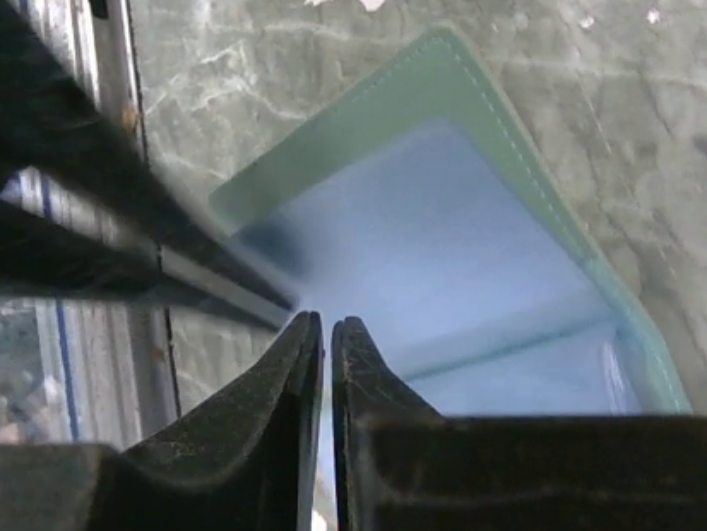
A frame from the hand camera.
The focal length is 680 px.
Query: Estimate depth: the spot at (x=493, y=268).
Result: roughly 17.5 centimetres
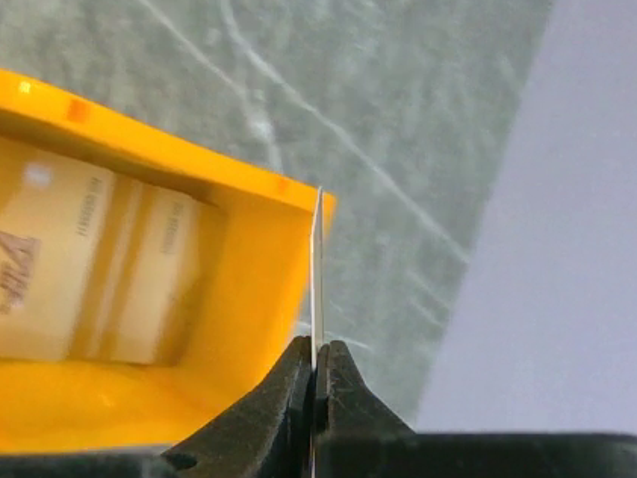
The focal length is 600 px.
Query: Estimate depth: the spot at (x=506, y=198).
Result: roughly 52.3 centimetres
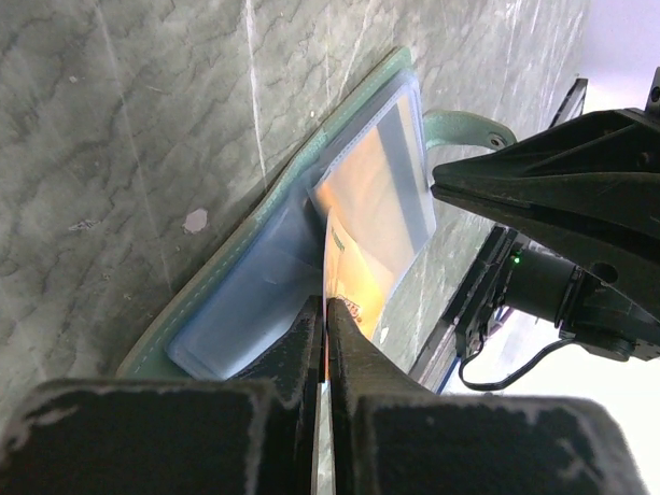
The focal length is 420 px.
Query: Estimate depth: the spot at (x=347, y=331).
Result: roughly 11.0 centimetres
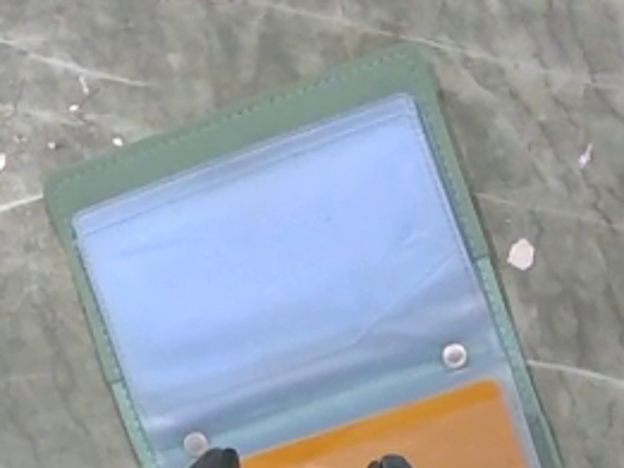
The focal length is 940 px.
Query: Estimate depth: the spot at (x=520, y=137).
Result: roughly 24.8 centimetres
